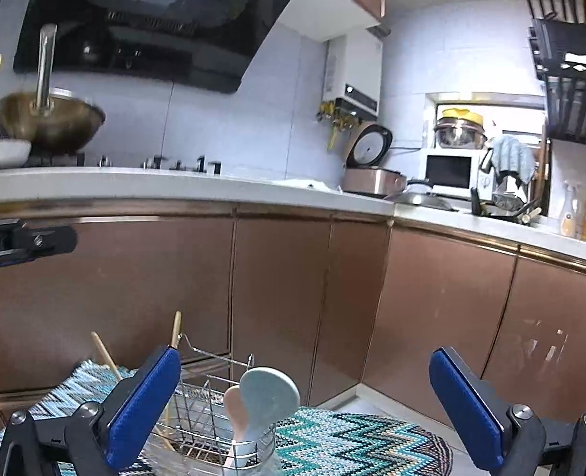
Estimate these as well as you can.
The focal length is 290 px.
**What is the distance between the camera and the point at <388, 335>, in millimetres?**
That's 974 mm.

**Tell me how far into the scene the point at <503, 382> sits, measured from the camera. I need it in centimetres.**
I'd estimate 63.7 cm.

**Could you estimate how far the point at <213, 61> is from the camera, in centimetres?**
Its depth is about 90.2 cm.

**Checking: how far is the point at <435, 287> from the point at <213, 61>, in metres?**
That's roughly 1.095 m.

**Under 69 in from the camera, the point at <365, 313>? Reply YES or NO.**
YES

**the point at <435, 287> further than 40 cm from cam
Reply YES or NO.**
YES

